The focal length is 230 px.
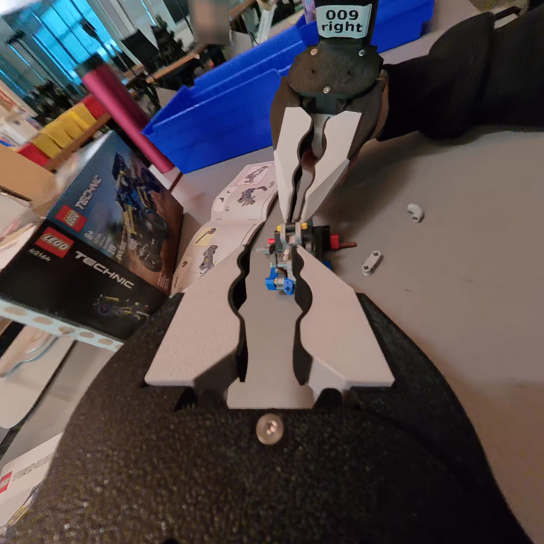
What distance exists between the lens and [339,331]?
79mm

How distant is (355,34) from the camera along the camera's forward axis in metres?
0.19

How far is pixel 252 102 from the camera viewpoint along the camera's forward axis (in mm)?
351

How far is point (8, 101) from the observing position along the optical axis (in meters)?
4.57

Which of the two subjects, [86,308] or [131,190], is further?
[131,190]

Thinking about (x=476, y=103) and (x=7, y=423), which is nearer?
(x=476, y=103)

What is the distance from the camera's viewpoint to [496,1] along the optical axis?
1.997 ft

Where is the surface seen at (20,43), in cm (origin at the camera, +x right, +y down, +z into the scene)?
(-474.3, -431.6, 430.5)

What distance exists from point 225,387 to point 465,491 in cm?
6.0

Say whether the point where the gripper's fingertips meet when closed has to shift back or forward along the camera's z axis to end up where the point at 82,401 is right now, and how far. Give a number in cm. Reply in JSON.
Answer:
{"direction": "back", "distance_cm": 9.4}

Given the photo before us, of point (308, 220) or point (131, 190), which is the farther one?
point (131, 190)

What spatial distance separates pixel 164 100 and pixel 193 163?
313.9 centimetres

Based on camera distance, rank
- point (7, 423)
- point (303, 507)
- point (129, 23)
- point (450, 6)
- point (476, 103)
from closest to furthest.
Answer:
point (303, 507) < point (476, 103) < point (7, 423) < point (450, 6) < point (129, 23)

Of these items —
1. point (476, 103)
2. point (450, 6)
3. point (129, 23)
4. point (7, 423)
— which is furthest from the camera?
point (129, 23)

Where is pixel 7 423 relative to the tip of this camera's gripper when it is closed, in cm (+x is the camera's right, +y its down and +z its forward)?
(-31.8, 19.6, 12.2)

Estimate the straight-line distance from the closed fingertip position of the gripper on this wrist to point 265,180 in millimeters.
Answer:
234

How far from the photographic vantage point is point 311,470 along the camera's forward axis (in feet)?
0.14

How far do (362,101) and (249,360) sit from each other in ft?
0.77

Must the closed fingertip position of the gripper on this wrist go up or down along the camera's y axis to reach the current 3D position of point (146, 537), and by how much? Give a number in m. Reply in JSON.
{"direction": "down", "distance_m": 0.057}

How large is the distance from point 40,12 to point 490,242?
26.127ft

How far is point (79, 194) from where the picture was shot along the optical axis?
22.0cm

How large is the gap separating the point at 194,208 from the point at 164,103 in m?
3.29

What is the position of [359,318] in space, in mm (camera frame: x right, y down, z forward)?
(32, 17, 84)

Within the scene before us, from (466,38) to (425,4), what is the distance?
410 millimetres

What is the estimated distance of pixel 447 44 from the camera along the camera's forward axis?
214 millimetres

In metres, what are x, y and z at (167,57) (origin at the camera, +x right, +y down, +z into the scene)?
(-1.129, -2.312, 2.462)

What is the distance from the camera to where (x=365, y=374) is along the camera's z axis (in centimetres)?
6.5
